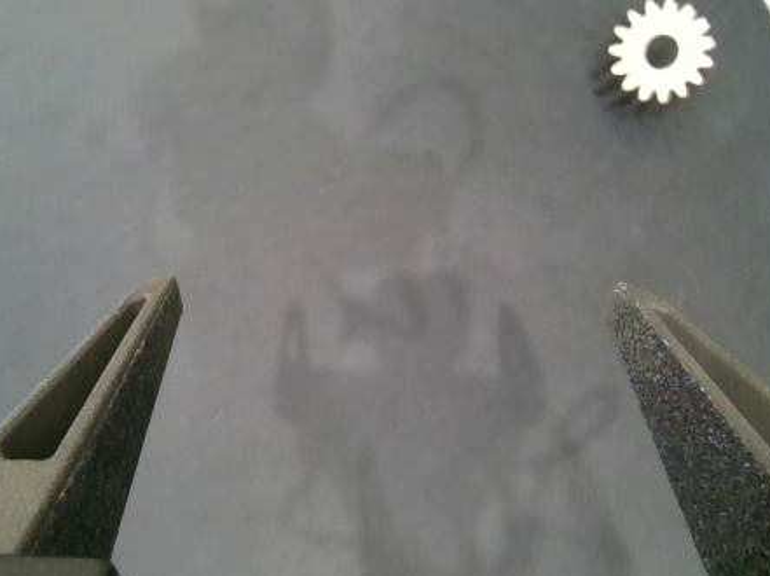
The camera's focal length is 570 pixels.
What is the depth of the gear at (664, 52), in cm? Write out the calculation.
Physical size ≈ 4.1 cm
Edges: (610, 52), (708, 52)
Apparent size = 708 - 610 = 98 px
Depth = focal length * physical size / apparent size = 570 * 4.1 / 98 = 23.8 cm
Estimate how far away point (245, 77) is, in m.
0.275
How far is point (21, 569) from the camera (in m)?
0.061
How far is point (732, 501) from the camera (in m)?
0.083
